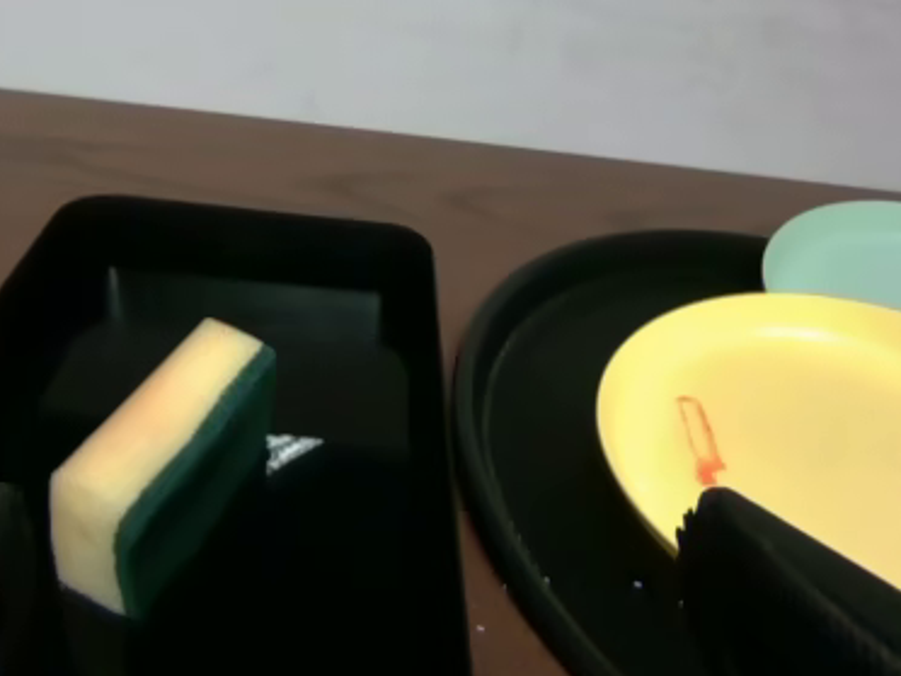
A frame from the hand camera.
> Would the horizontal pixel coordinate of the centre be larger than that of the sponge?
[A] yes
[B] no
A
> Which side of the sponge is its near side to the gripper, right or left, as the camera sees it?
[A] left
[B] right
B
